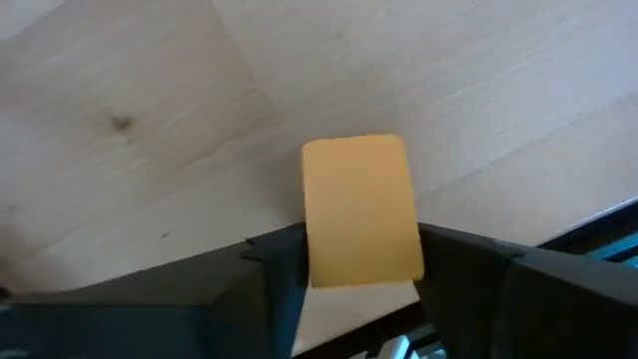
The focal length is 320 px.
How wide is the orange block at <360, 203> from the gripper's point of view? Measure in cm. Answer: 3.0 cm
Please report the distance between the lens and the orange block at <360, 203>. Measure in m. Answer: 0.089 m
